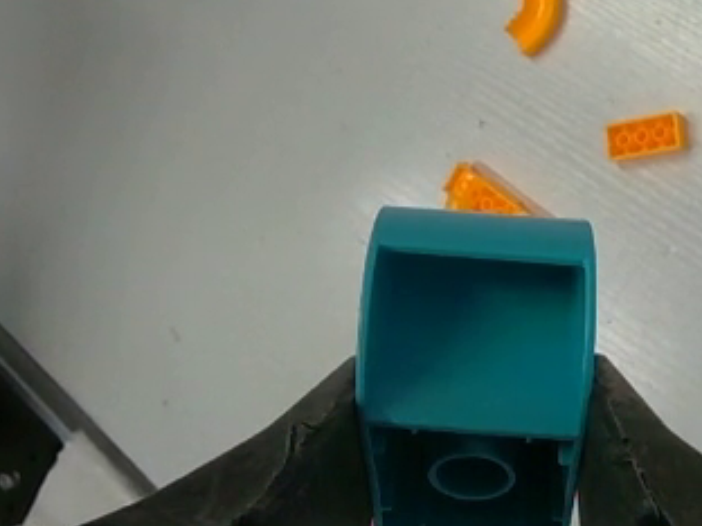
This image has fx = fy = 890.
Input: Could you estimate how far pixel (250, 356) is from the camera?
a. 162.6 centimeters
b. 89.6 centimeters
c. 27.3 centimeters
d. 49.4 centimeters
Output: d
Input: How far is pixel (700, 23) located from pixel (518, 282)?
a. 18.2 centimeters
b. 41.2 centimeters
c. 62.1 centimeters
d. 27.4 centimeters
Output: d
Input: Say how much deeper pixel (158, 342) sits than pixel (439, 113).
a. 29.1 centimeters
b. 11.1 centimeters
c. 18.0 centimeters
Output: b
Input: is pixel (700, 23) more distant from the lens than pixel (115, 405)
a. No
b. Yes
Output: a
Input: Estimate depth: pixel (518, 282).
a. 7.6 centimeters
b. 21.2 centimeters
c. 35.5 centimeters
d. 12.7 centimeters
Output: d
